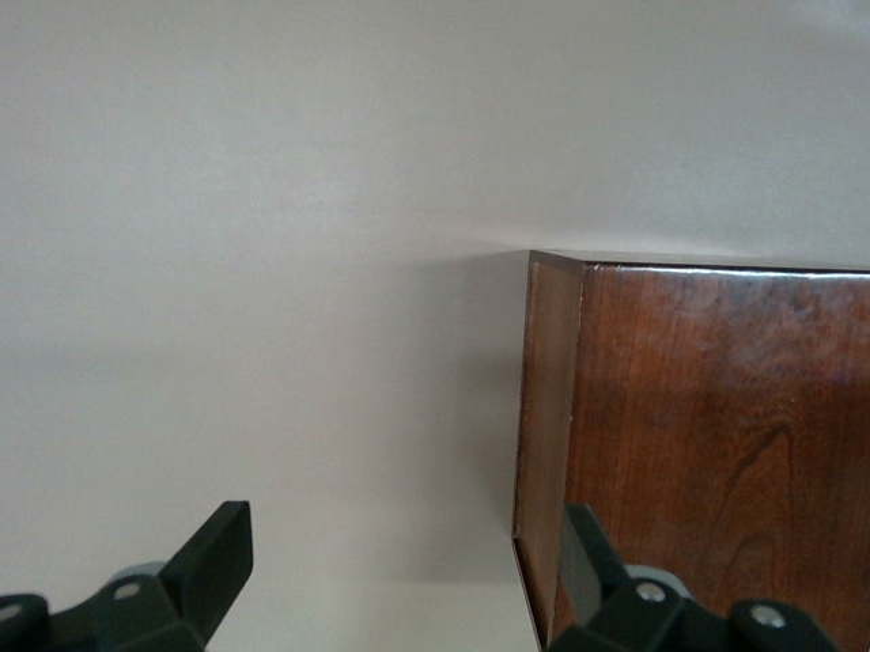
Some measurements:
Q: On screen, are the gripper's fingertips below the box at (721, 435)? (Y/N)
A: Y.
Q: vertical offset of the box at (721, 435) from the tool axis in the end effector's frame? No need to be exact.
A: It's 3 centimetres down.
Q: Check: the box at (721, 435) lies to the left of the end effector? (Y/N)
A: N
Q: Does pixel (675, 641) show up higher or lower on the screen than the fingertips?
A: In the 2D image, pixel (675, 641) appears lower than the fingertips.
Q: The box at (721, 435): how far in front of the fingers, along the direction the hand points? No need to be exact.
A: Around 22 centimetres forward.
